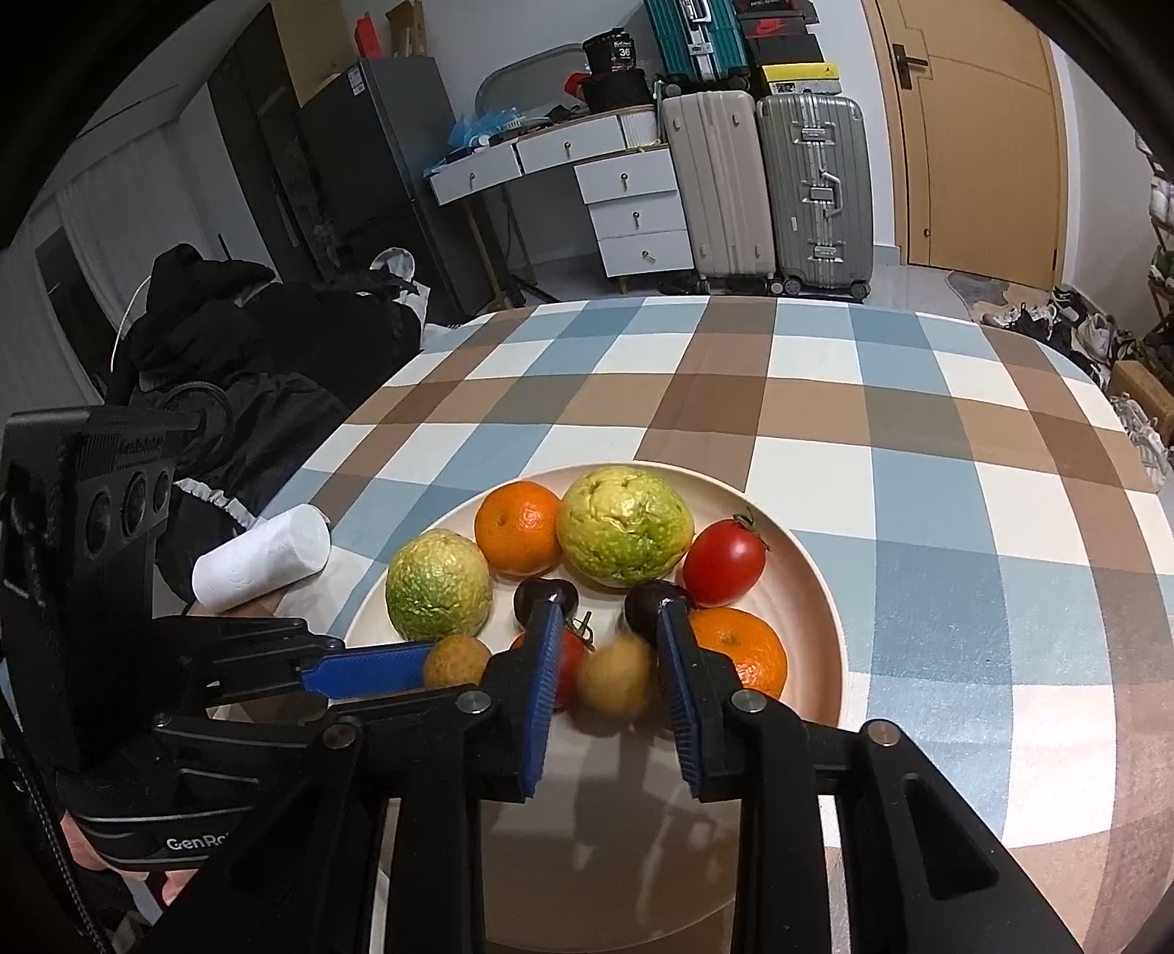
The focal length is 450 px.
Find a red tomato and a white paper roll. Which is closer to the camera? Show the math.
Red tomato: at (726, 561), depth ≈ 17.7 cm
White paper roll: at (261, 557), depth ≈ 24.7 cm
Depths: 17.7 < 24.7
Answer: red tomato
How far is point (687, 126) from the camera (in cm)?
127.9
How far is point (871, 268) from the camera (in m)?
1.469
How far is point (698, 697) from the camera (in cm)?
8.3
